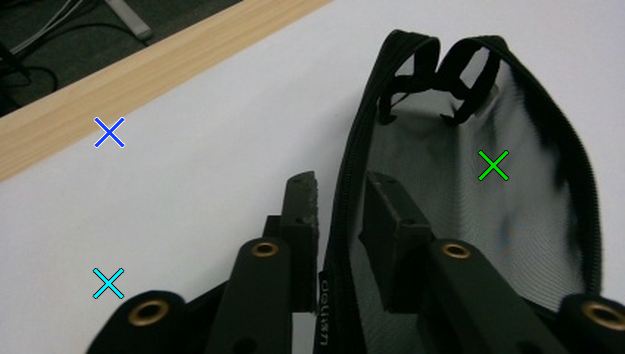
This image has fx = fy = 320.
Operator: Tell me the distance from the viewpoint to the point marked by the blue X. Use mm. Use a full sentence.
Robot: In this image, the depth of the point marked by the blue X is roughly 226 millimetres.
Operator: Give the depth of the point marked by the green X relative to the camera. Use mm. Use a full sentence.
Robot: From where the picture was taken, the point marked by the green X is about 197 millimetres away.
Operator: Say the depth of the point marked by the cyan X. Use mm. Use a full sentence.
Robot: The point marked by the cyan X is at a depth of 169 millimetres.
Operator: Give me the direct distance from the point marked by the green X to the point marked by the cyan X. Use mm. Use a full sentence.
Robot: In the real scene, the point marked by the green X and the point marked by the cyan X are separated by 232 millimetres, point to point.
